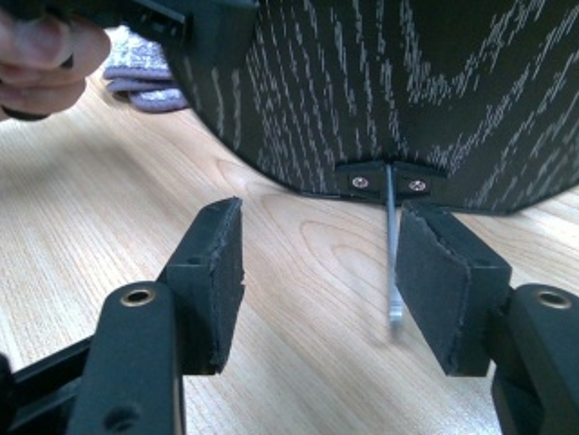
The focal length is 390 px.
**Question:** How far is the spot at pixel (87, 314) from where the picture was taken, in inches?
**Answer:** 6.4 in.

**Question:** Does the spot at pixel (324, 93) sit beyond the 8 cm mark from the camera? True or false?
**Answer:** True.

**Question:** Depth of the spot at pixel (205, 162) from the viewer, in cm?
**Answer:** 23.4 cm.

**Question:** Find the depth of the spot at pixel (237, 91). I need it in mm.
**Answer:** 154 mm.

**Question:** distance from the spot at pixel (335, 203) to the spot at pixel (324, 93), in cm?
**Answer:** 6.4 cm.

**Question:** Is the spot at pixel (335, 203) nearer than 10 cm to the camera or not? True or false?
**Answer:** False.

